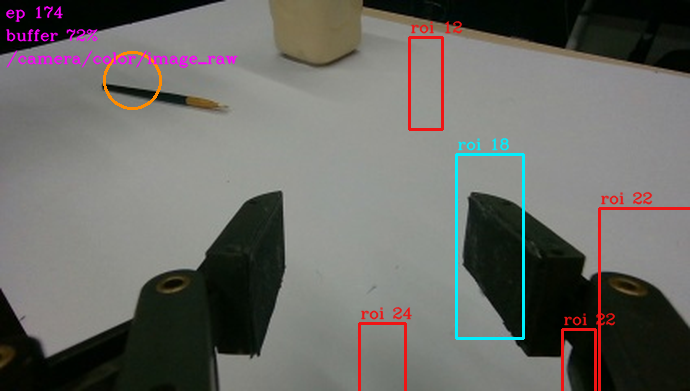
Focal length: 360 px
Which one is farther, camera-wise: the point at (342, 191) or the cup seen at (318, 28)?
The cup seen at (318, 28)
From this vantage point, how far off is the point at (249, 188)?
23.6 cm
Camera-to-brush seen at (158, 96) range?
32.7 cm
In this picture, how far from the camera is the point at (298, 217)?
21.5 cm
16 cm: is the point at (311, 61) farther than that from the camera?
Yes
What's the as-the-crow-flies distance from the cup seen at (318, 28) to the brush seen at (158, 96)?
16.6 cm
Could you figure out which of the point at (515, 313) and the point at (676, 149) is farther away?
The point at (676, 149)
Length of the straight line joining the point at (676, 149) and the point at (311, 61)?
32.3 cm
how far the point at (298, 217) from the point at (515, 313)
15.2 cm
